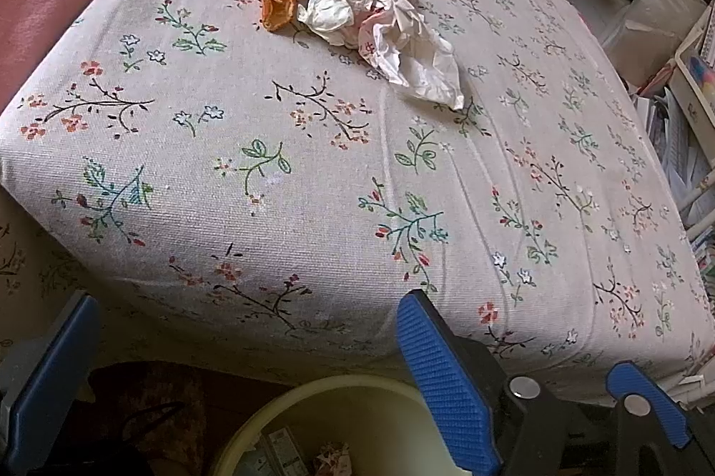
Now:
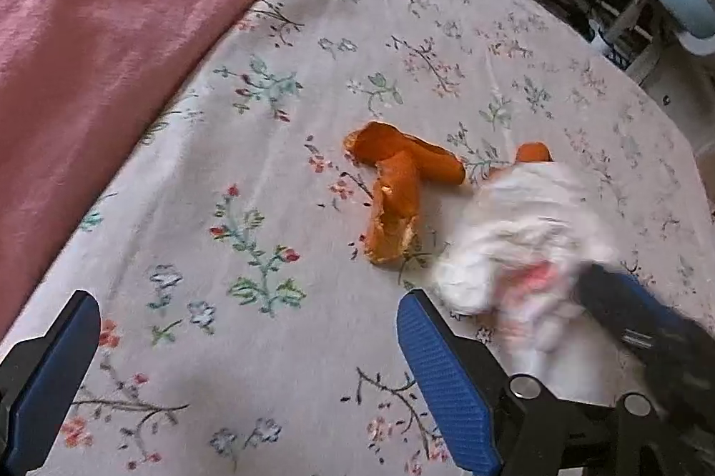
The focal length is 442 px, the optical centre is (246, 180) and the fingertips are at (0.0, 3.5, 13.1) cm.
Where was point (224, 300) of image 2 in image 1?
[171, 49]
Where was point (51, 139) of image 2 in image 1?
out of view
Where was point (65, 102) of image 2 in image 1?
out of view
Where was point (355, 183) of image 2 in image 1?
out of view
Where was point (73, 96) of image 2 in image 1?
out of view
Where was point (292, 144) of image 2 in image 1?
out of view
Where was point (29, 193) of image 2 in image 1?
[34, 11]
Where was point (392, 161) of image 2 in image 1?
out of view
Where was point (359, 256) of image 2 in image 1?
[260, 29]
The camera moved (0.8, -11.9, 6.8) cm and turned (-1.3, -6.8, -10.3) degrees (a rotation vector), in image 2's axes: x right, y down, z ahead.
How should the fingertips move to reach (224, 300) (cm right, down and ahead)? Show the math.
Same point in image 1: (171, 49)
Lens distortion: small
Without the rotation = (171, 49) rotated by (1.3, 6.8, 10.3) degrees = (249, 33)
Shift in y = 33 - 300 = -267 px
Pixels from centre = 33 - 180 = -147 px
Depth = (focal length * move down - pixels from centre * move ahead) / shift = (442 * (-11.9) - (-147) * 6.8) / (-267) = (-5259.8 - (-999.6)) / (-267) = -4260.2 / (-267) = 16.0 cm
Right of the camera: about -0.8 cm
Down from the camera: about 4.5 cm
From the fingertips = (right, down, depth) - fingertips = (-0.8, 4.5, 16.0) - (0.0, 3.5, 13.1) = (-0.8, 1.0, 2.9) cm
Would closing now pinch that exact spot? no
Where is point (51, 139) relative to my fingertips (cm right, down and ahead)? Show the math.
Same point in image 1: out of view, so can't triangulate
Depth: about 15.6 cm
Right of the camera: about -7.4 cm
Down from the camera: about -1.6 cm
From the fingertips = (right, down, depth) - fingertips = (-7.4, -1.6, 15.6) - (0.0, 3.5, 13.1) = (-7.4, -5.1, 2.5) cm
Would closing now pinch that exact spot? no
